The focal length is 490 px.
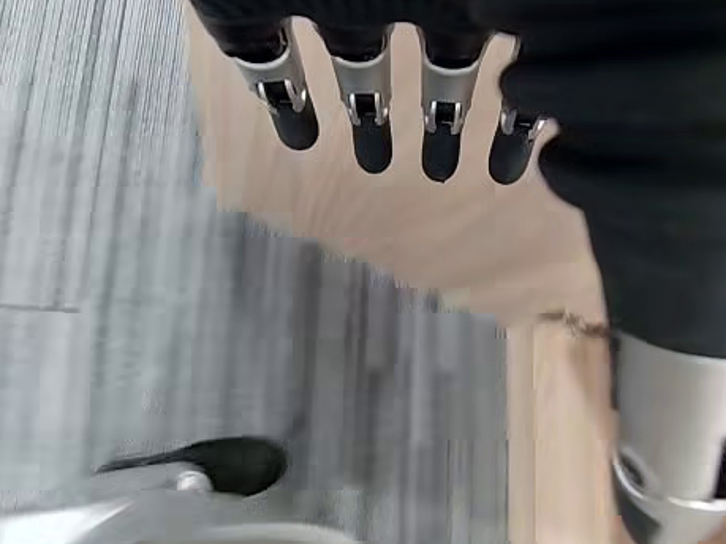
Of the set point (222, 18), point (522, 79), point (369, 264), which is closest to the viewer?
point (522, 79)

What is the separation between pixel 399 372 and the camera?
59.9cm

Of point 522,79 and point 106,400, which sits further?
point 106,400

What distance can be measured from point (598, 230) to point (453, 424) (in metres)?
0.59

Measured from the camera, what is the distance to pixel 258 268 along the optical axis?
22.86 inches

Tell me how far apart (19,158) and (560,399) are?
0.65m

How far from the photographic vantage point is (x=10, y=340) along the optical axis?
0.51 meters

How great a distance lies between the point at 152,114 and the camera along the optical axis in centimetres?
58.8

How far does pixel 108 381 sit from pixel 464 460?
40.9 cm

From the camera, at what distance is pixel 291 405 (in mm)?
561

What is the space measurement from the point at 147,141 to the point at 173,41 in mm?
127

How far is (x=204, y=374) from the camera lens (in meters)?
0.55

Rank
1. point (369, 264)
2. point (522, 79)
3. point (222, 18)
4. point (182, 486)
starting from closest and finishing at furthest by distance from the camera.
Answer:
point (522, 79) → point (222, 18) → point (182, 486) → point (369, 264)

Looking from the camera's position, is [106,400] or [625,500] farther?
[106,400]

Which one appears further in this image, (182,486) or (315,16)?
(182,486)

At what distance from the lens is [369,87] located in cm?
14.4

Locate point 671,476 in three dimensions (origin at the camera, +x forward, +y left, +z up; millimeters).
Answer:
(66, -43, -29)

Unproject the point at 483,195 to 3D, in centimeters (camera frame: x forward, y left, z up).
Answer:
(31.9, -7.9, 5.0)

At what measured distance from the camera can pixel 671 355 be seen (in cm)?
5.7

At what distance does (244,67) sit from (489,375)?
22.23 inches

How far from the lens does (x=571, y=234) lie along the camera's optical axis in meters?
0.33

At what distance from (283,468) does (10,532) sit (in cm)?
32.8

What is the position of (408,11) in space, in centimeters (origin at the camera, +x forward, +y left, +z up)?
(7.3, -0.7, 3.8)
